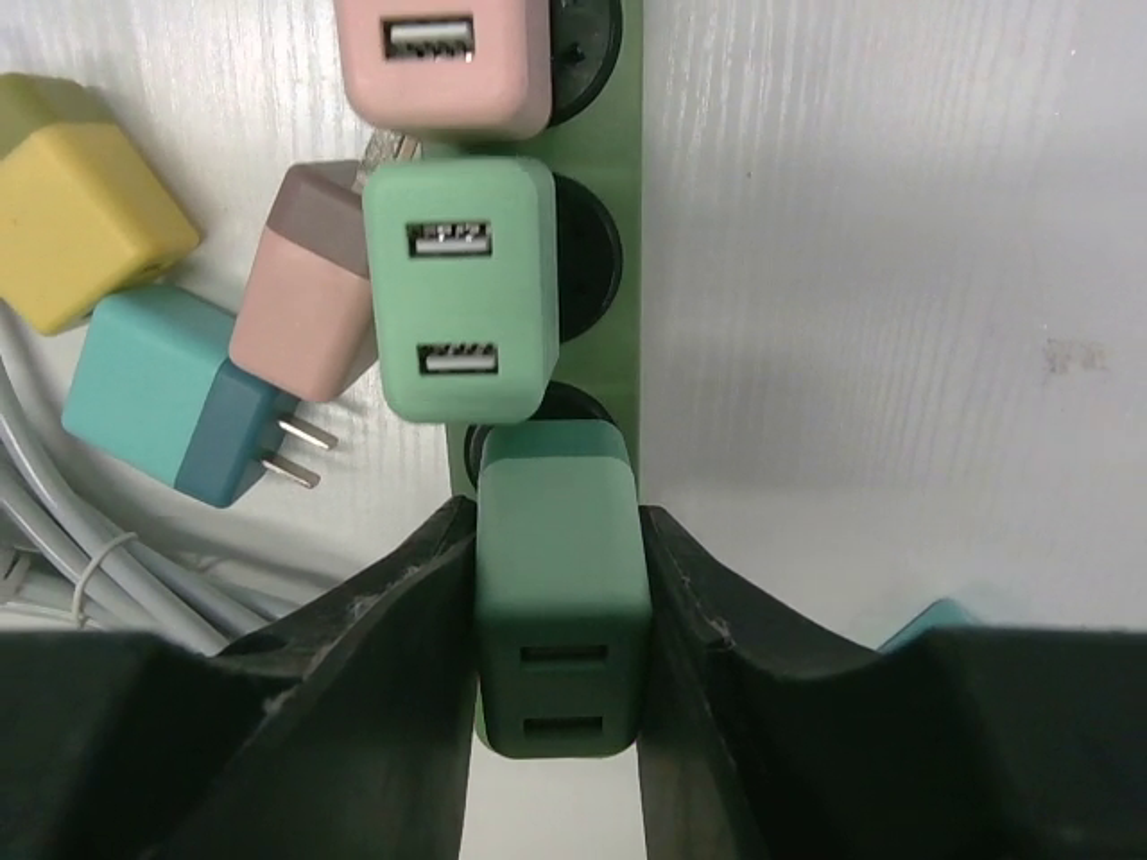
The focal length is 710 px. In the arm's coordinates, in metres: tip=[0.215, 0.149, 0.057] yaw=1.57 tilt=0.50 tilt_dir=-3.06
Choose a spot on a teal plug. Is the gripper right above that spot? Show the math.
Teal plug: at (459, 228)
Where the gripper would land: (556, 512)
Offset right in the image ≈ -0.013 m
Offset up in the image ≈ 0.061 m
Image right, in the arm's axes = (cos(yaw), sin(yaw)) = (cos(1.57), sin(1.57)) = (0.001, 1.000)
Image up, in the arm's axes = (-sin(yaw), cos(yaw)) = (-1.000, 0.001)
Move = offset right × image right + offset up × image up = -0.013 × (0.001, 1.000) + 0.061 × (-1.000, 0.001) = (-0.061, -0.013) m
Target = tip + move = (0.215, 0.149) + (-0.061, -0.013) = (0.154, 0.136) m
Length of the move = √((-0.061)² + (-0.013)²) = 0.062 m
Lined up (within 0.02 m)? 0.062 ≥ 0.02, so no
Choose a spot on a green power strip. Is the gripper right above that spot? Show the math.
Green power strip: at (595, 151)
Where the gripper would land: (556, 512)
Offset right in the image ≈ 0.006 m
Offset up in the image ≈ 0.072 m
Image right, in the arm's axes = (cos(yaw), sin(yaw)) = (cos(1.57), sin(1.57)) = (0.001, 1.000)
Image up, in the arm's axes = (-sin(yaw), cos(yaw)) = (-1.000, 0.001)
Move = offset right × image right + offset up × image up = 0.006 × (0.001, 1.000) + 0.072 × (-1.000, 0.001) = (-0.072, 0.006) m
Target = tip + move = (0.215, 0.149) + (-0.072, 0.006) = (0.143, 0.155) m
Length of the move = √((-0.072)² + 0.006²) = 0.072 m
Lined up (within 0.02 m)? 0.072 ≥ 0.02, so no
